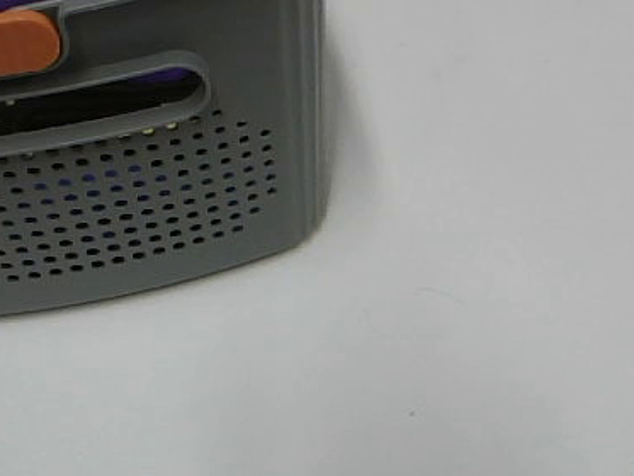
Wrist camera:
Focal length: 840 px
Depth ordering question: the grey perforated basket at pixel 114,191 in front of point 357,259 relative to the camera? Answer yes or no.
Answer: Yes.
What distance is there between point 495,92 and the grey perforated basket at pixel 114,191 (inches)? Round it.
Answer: 11
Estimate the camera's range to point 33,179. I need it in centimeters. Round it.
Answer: 37
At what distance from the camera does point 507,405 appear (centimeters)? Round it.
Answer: 40
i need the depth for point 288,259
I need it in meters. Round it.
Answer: 0.46
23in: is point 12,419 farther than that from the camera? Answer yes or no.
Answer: No.
